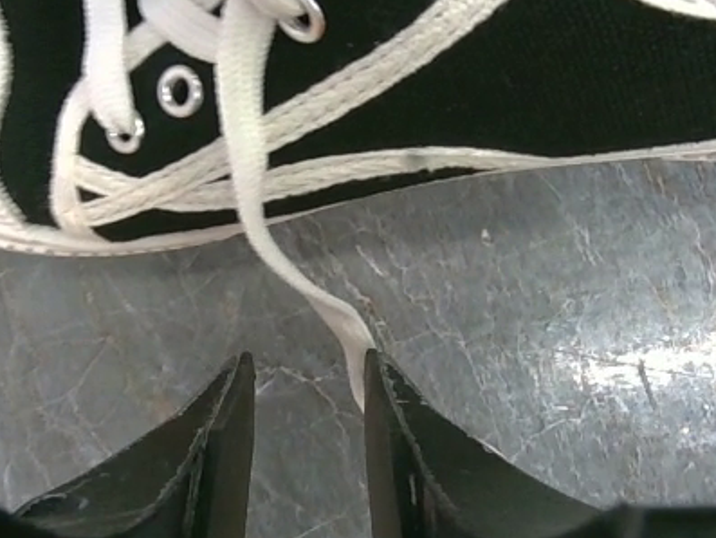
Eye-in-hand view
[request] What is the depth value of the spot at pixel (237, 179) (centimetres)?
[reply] approximately 11.9 centimetres
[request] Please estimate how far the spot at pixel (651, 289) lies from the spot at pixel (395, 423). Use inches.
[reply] approximately 3.4 inches
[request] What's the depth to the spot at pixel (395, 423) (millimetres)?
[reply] approximately 106 millimetres
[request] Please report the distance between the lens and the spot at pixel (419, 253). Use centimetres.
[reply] approximately 17.3 centimetres
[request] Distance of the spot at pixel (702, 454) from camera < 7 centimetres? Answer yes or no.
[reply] no
